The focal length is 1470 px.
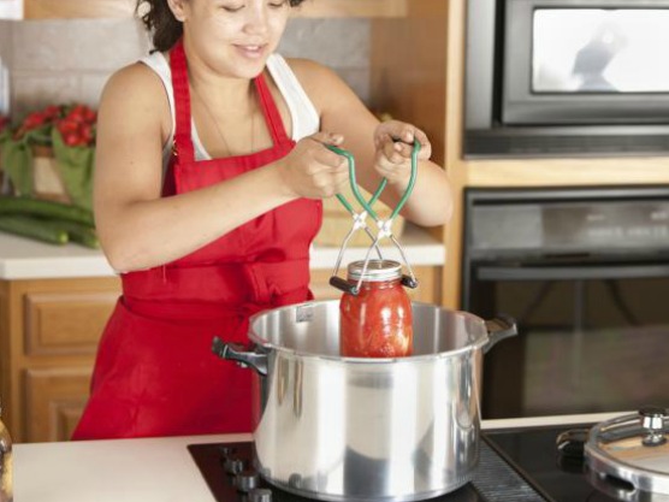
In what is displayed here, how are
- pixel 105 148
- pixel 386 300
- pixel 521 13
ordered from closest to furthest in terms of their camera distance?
1. pixel 386 300
2. pixel 105 148
3. pixel 521 13

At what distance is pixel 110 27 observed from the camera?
11.7ft

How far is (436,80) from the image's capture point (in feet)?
10.2

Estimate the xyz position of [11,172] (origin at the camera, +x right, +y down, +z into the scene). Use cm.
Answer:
(-73, -18, 332)

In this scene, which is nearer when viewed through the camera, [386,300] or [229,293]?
[386,300]

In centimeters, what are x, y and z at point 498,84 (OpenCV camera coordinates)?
(34, -35, 305)

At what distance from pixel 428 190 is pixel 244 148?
310 mm

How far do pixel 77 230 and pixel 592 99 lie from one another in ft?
3.66

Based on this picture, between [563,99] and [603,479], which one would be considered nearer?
[603,479]

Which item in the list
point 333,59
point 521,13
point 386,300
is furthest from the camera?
point 333,59

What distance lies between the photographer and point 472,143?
3.05 meters

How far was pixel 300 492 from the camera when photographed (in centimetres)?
162

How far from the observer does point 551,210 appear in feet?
10.2

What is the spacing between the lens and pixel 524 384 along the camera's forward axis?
3172mm

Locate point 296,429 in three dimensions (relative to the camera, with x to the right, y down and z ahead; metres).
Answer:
(-0.04, 0.19, 1.60)

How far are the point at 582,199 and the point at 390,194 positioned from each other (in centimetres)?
104

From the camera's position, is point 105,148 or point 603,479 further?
point 105,148

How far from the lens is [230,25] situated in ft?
6.64

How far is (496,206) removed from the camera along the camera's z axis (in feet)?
10.1

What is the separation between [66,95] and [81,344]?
77 cm

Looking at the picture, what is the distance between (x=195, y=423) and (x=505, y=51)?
49.2 inches

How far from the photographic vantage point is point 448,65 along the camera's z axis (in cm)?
302

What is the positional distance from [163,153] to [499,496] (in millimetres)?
766
